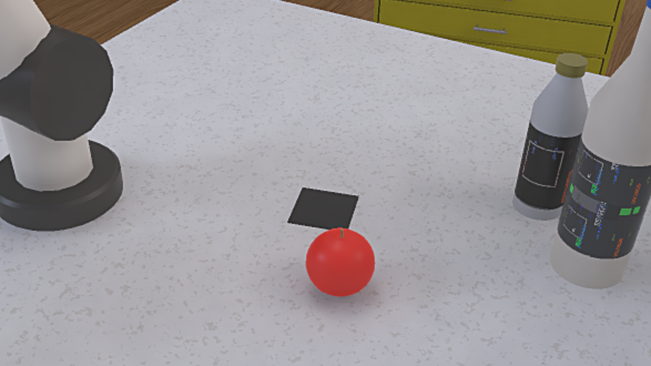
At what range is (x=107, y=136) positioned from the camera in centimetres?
99.2

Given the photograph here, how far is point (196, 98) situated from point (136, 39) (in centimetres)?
21.6

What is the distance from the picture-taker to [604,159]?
705mm

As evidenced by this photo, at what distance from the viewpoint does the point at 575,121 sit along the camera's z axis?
0.80 metres

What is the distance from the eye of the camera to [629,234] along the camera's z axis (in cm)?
74.8

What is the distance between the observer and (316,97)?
1.09 meters

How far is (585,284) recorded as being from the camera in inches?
30.84

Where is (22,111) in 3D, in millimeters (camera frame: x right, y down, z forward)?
(-290, -68, 747)

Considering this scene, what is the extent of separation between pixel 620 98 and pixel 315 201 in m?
0.35

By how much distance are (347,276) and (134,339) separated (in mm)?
205

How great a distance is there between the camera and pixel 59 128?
776 millimetres

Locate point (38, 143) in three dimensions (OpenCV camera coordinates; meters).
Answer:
(-0.296, -0.040, 0.802)

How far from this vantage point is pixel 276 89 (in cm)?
110.7

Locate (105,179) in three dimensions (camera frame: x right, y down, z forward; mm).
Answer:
(-242, -4, 857)

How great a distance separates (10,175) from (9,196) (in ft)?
0.13

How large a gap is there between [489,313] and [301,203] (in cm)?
25.2

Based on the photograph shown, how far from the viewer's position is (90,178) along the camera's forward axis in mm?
858

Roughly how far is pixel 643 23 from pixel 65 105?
0.54 m
